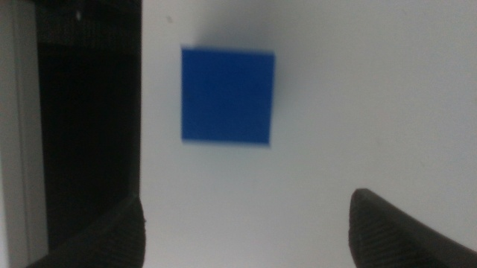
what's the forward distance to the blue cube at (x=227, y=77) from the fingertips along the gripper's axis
7.8 cm
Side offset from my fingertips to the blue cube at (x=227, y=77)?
Left by 1.0 cm
